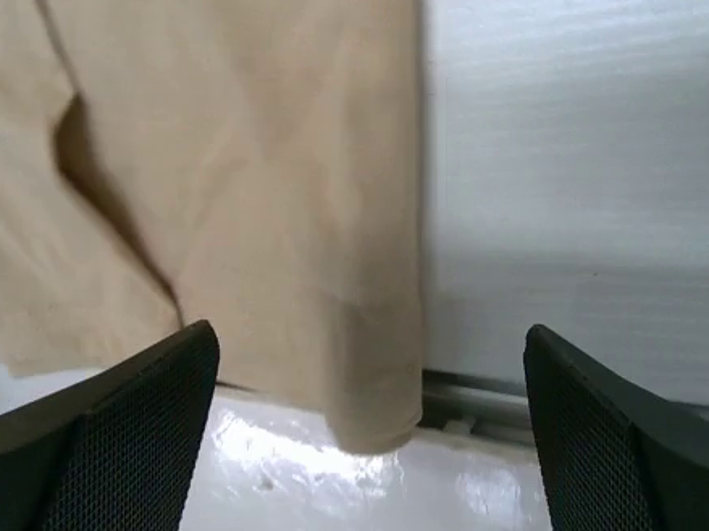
(1) Which is at less depth: pixel (335, 175) or pixel (289, 388)?
Solution: pixel (335, 175)
(2) Depth to the tan t-shirt at (364, 389), please. Report lengths in cm. Roughly is fine.
Solution: 20
(3) Who is nearer to the camera, pixel (519, 16) or pixel (423, 439)?
Solution: pixel (519, 16)
(4) From where this photo was taken, how far away is pixel (267, 480) (cm)? Roughly is fine.
Solution: 26
(5) In this picture, how far from the camera is pixel (495, 454) (cm)? Roughly is fine.
Solution: 20
(6) If I drew a straight line from pixel (423, 439) to pixel (519, 16), how long would it be (cm)? Roughly is fine.
Solution: 13
(7) Range to pixel (126, 491) (cm)? Roughly is fine.
Solution: 10
